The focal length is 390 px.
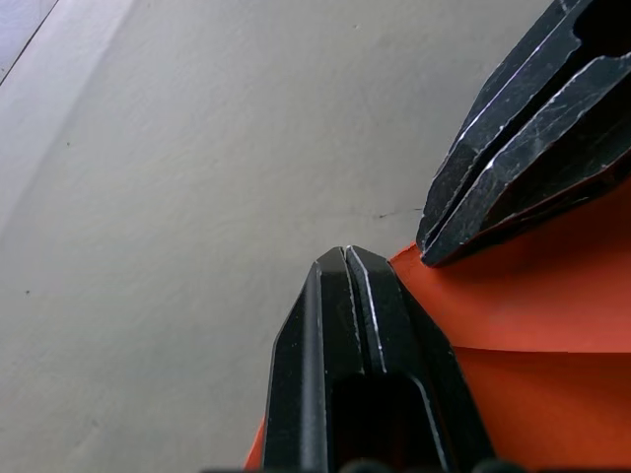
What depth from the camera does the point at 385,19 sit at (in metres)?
0.136

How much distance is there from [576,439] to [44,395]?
0.422ft

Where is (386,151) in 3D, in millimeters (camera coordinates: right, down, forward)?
(21, -25, 115)

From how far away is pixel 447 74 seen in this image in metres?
0.120

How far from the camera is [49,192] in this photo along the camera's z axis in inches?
5.38

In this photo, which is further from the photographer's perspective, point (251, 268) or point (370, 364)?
point (251, 268)

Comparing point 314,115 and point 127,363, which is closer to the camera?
point 127,363

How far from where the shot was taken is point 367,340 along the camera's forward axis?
0.208ft

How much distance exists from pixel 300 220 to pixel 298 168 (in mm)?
18

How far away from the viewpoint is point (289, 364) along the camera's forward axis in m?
0.063

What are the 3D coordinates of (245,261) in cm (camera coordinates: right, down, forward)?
(-2.0, 0.7, 10.9)

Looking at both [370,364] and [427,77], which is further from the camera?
[427,77]

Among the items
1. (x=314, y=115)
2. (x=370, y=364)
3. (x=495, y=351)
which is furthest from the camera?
(x=314, y=115)

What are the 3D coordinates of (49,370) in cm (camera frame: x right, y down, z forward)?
(-7.5, 3.8, 10.8)

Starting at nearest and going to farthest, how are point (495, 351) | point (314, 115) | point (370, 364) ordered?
1. point (370, 364)
2. point (495, 351)
3. point (314, 115)

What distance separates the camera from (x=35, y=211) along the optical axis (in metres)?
0.134

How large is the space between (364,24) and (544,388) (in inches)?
4.92

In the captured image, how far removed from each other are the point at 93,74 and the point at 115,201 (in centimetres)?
6.8

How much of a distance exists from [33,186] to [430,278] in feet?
0.462

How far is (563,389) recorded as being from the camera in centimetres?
7.8

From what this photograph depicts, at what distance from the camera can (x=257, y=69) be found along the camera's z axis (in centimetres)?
14.0

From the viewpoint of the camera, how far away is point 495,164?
7.1 centimetres

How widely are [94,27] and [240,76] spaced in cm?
8.5
